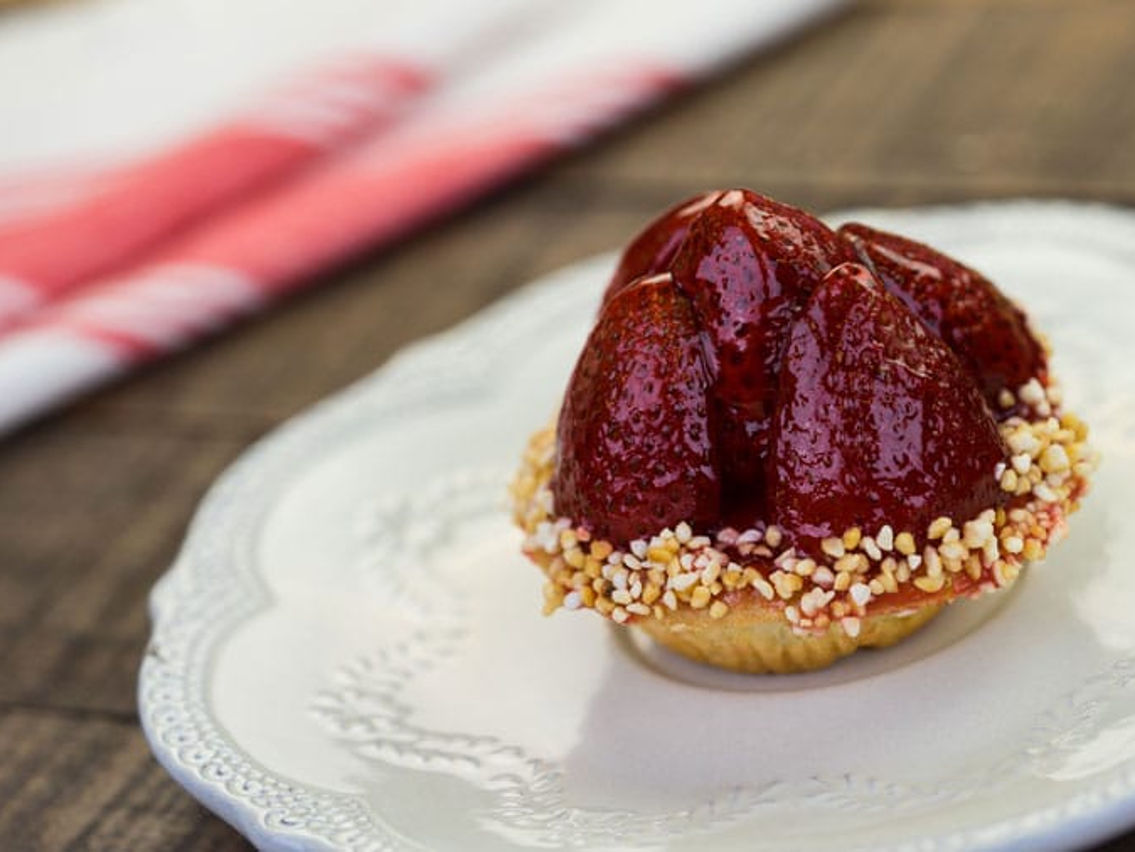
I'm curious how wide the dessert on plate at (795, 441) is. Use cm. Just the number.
7.7
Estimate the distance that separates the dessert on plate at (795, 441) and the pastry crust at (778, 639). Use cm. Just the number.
3.2
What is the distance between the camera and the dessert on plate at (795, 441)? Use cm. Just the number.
39.1
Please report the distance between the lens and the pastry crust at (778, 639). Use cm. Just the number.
40.7
